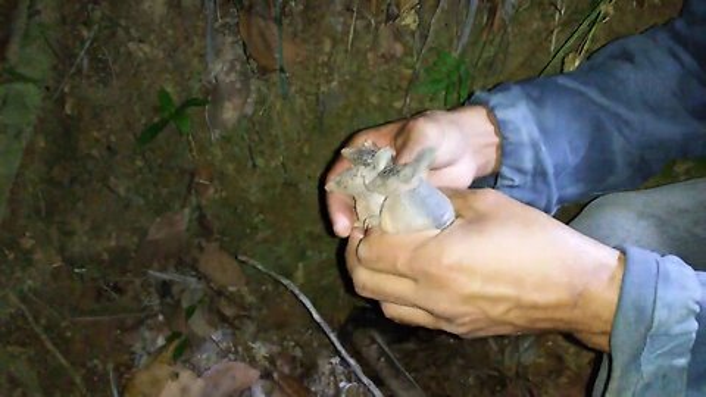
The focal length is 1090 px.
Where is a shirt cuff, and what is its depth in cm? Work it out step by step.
Location: (519, 149)
Edge pixels: (497, 87), (547, 212)
Span in pixels = √((547 - 497)² + (212 - 87)²) = 135 px
Actual span ≈ 8.3 cm
Distance = focal length · actual span / span in pixels = 1090 · 8.3 / 135 = 67.0 cm
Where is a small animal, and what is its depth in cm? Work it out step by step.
Location: (393, 191)
Edge pixels: (341, 153), (453, 219)
Span in pixels = √((453 - 341)² + (219 - 153)²) = 130 px
Actual span ≈ 6.9 cm
Distance = focal length · actual span / span in pixels = 1090 · 6.9 / 130 = 57.9 cm
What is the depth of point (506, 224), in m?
0.561
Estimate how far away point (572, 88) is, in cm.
68.4
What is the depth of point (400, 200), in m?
0.573
